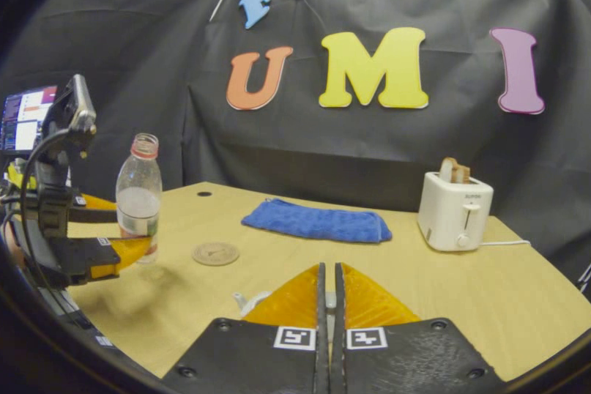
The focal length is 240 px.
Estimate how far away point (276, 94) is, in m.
0.922
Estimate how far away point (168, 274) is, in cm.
30.2
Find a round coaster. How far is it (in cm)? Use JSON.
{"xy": [214, 253], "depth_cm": 40.5}
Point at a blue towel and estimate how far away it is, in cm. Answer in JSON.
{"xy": [313, 222], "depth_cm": 57.7}
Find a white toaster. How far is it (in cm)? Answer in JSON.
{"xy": [452, 211], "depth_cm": 44.4}
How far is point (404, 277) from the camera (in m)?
0.371
